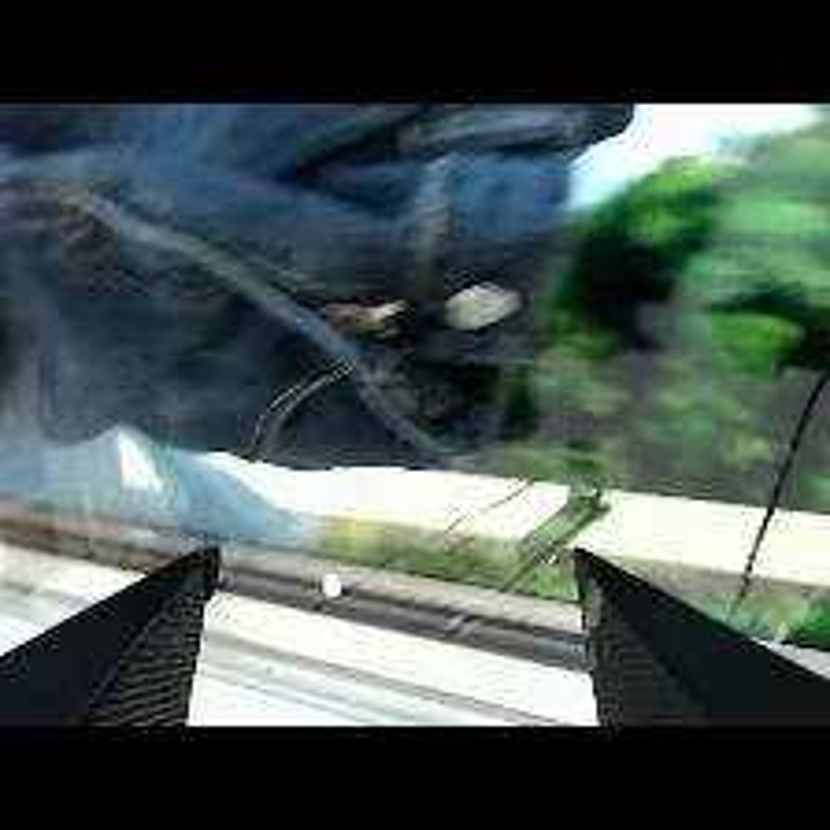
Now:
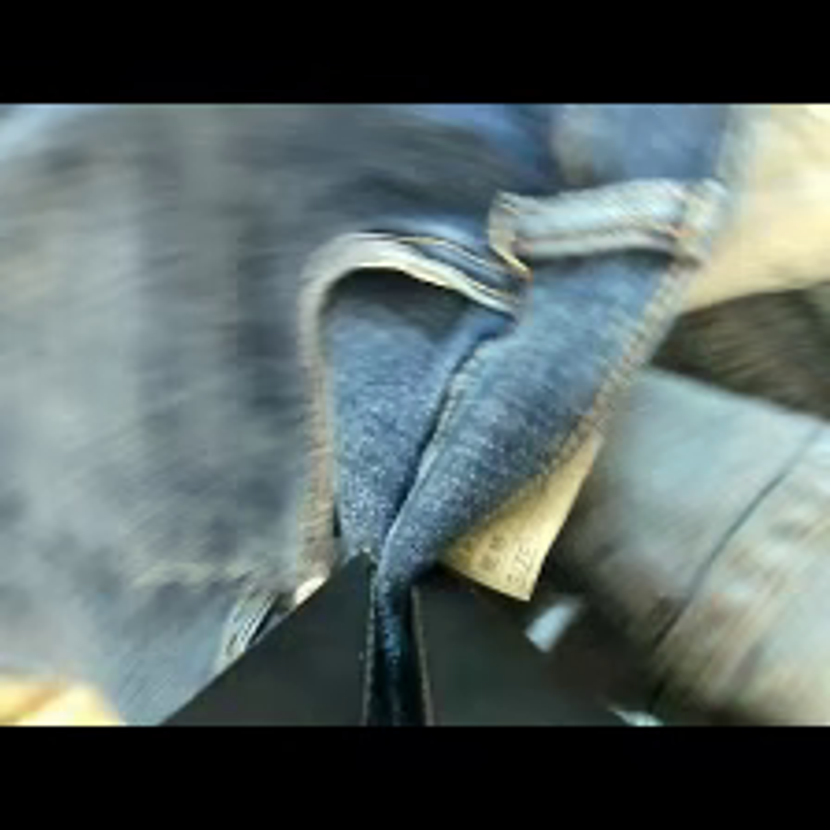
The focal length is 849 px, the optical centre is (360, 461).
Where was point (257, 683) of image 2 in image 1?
on the gripper
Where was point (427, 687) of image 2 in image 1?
on the gripper
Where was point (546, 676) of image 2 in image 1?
on the gripper
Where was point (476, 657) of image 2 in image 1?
on the gripper
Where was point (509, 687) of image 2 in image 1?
on the gripper
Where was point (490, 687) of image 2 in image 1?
on the gripper
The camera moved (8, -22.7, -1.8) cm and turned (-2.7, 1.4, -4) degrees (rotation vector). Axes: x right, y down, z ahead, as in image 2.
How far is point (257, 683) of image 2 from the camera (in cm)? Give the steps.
In image 1: it moves with the camera, so can't triangulate
Depth ≈ 11.0 cm
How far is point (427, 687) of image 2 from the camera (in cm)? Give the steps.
In image 1: it moves with the camera, so can't triangulate
Depth ≈ 11.1 cm
